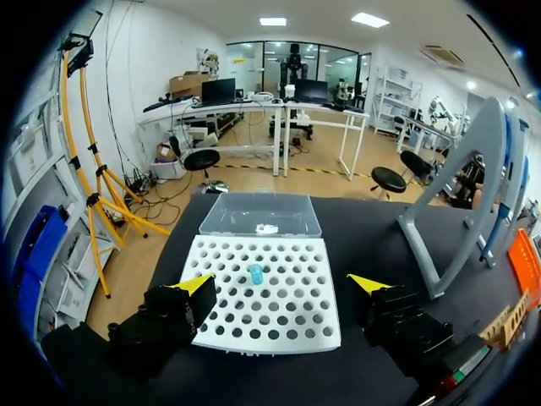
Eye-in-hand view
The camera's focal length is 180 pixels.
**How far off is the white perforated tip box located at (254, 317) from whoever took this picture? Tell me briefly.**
Roughly 114 mm.

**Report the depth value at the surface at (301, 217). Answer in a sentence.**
I'd estimate 253 mm.

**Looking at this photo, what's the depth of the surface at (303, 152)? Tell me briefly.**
Estimated at 2293 mm.

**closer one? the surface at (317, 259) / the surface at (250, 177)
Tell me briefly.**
The surface at (317, 259), by the look of it.

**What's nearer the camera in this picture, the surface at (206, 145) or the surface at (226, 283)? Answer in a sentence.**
The surface at (226, 283) is closest.

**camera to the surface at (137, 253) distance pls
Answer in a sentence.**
That's 1064 mm.

